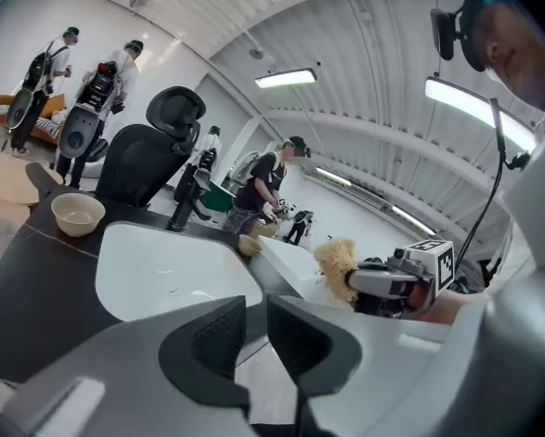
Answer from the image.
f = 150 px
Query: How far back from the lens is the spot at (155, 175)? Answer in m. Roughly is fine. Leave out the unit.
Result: 0.6
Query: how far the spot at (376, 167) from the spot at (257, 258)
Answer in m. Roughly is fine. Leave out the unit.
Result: 3.4
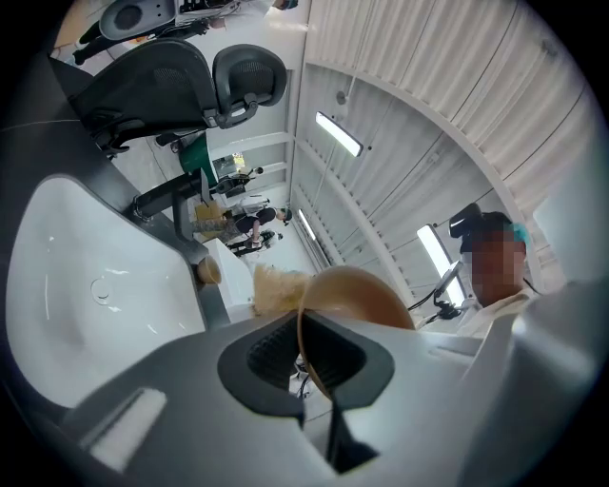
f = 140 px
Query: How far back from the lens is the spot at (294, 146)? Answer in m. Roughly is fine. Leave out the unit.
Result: 3.4
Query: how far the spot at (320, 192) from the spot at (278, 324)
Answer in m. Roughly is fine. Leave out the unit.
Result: 3.7
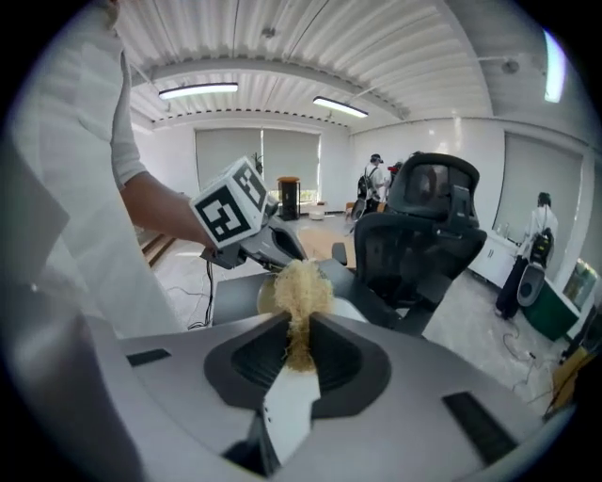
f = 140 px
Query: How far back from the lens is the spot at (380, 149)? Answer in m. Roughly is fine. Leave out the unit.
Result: 2.9
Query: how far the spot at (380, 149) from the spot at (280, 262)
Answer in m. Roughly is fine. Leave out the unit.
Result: 4.1
